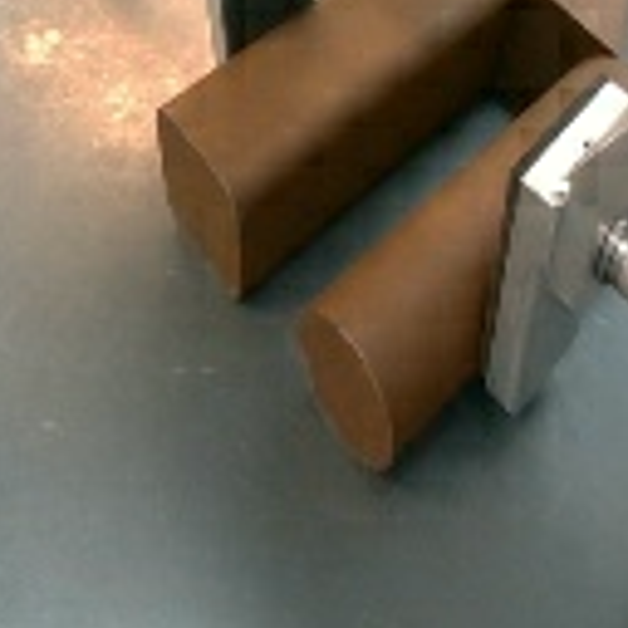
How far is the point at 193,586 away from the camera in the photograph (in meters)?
0.124

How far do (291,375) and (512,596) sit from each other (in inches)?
1.92

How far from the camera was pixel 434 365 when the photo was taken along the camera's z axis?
0.127 meters

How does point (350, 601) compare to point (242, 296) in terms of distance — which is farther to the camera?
point (242, 296)

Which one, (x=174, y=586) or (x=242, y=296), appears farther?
(x=242, y=296)

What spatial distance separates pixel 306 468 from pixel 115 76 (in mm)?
85

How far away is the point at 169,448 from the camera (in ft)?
0.441

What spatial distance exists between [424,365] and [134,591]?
5.4 cm

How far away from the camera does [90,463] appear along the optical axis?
13.3 centimetres

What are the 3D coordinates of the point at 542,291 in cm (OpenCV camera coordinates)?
(3.5, -0.2, 11.5)

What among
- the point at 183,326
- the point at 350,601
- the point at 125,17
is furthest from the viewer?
the point at 125,17

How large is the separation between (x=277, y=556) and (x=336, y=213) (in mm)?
54

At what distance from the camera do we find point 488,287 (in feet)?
0.432

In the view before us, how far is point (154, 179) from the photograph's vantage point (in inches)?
6.36

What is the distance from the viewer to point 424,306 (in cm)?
12.7

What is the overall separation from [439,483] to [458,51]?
7.1 cm

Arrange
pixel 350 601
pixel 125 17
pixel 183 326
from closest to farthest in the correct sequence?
1. pixel 350 601
2. pixel 183 326
3. pixel 125 17

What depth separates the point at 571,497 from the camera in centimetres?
13.2

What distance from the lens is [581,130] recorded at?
0.107 m

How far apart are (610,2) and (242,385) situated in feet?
0.316

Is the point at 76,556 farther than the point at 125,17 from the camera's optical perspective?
No

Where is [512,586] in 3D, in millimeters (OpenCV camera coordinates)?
(33, 34, 125)

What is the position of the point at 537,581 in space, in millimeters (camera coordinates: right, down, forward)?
(38, 34, 125)
